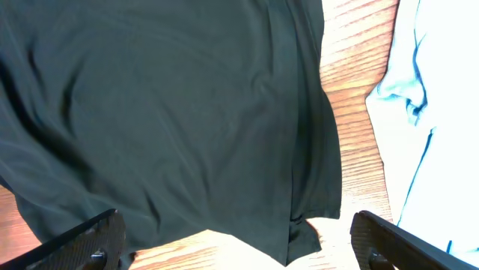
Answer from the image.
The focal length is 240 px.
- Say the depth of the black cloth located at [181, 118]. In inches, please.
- About 11.7 inches
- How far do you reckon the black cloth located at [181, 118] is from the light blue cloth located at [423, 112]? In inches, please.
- About 9.8 inches
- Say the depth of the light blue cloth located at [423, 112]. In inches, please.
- About 8.3 inches
